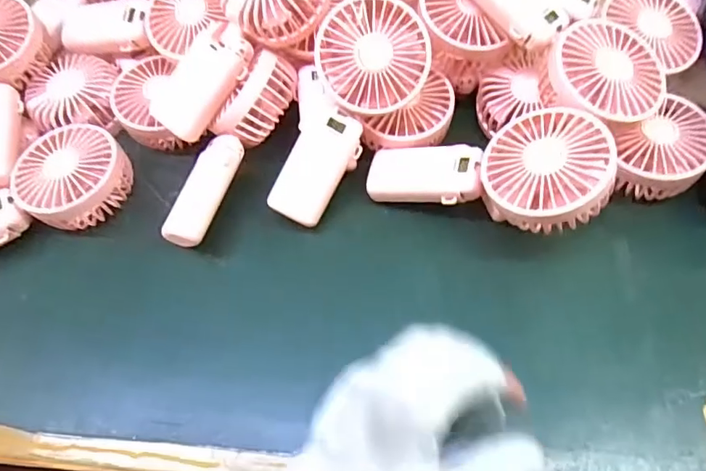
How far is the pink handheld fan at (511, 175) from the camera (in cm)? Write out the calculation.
Endpoints: (373, 200), (615, 140)
Physical size ≈ 18.8 cm
Size in pixels = √((615 − 373)² + (200 − 140)²) = 249 px
Focal length ≈ 510 px
Depth = focal length × physical size / size in pixels = 510 × 18.8 / 249 = 38.5 cm
